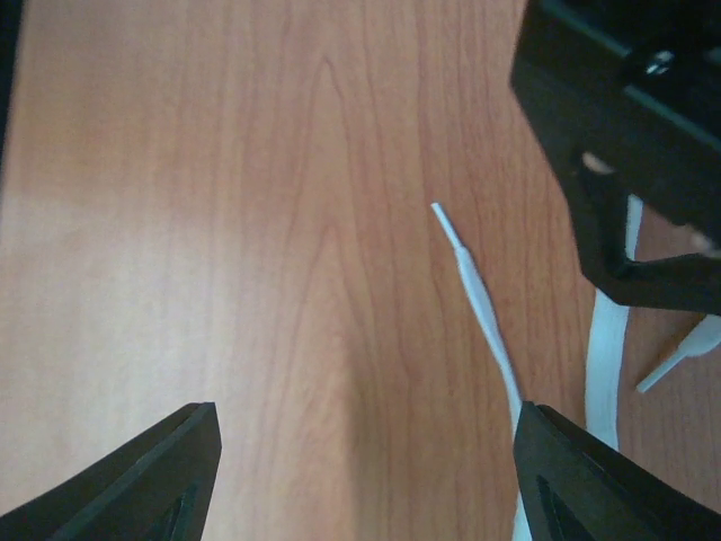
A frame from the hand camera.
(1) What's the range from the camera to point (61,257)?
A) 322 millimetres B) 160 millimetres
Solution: B)
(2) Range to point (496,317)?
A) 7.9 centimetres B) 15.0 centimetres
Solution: B)
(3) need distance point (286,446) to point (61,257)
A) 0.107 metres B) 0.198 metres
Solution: A)
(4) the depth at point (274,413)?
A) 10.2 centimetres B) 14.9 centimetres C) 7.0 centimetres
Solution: B)
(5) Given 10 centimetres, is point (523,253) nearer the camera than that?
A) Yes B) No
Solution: B)
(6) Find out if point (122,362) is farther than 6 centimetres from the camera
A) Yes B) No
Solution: A)
